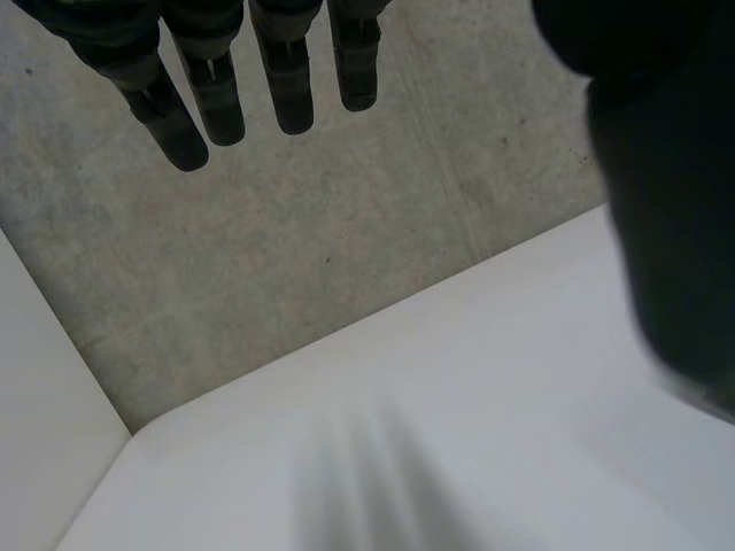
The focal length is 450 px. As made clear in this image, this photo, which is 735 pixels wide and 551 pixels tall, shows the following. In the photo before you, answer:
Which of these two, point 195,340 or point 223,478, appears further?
point 195,340

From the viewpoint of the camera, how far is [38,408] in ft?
1.589

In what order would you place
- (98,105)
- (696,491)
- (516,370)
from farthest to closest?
1. (98,105)
2. (516,370)
3. (696,491)

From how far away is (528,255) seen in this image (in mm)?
617

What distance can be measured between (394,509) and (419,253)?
438 millimetres

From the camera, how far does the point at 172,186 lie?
597mm

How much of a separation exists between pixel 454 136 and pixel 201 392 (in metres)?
0.518

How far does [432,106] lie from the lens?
633 millimetres

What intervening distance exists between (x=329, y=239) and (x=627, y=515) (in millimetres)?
500

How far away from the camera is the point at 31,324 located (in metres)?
0.534

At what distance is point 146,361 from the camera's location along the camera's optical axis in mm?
630

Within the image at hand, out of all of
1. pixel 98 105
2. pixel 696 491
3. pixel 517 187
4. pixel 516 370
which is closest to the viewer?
pixel 696 491

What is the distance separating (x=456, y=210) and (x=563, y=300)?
0.262m

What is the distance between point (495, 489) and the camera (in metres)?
0.252

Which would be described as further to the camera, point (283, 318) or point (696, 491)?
point (283, 318)

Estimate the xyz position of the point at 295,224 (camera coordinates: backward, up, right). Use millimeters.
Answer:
(-632, 77, -102)

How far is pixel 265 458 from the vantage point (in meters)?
0.396

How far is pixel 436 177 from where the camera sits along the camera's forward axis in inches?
25.68

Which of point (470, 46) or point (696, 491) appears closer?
point (696, 491)

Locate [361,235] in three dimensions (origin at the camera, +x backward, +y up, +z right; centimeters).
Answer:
(-64.9, 6.3, -1.1)

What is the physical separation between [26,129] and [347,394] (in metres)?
0.517

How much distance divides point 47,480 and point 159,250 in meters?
0.291

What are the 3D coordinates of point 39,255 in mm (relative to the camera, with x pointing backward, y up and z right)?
(-585, 31, -431)
